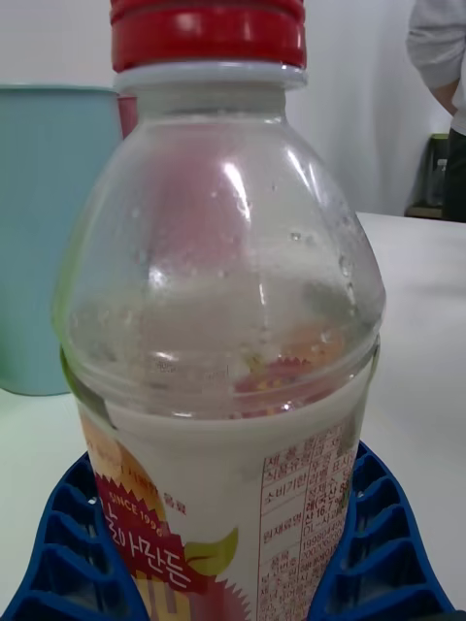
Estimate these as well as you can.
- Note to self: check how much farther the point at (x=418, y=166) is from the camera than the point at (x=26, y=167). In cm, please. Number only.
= 111
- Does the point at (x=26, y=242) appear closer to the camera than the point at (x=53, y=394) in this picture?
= Yes
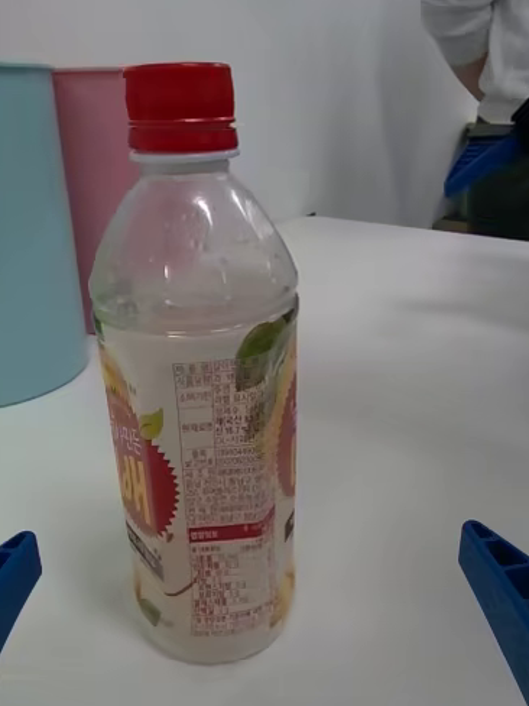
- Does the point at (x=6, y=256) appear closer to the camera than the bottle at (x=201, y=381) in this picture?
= No
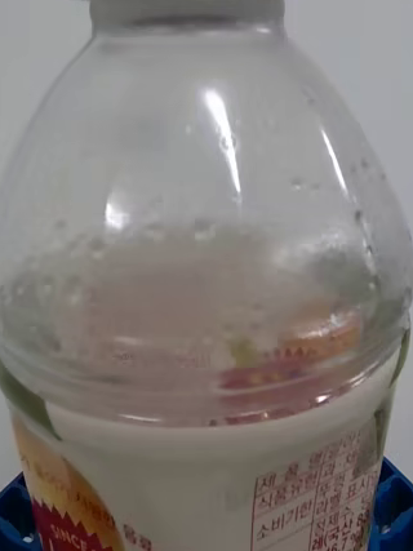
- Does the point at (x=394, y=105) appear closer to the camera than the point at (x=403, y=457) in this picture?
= Yes
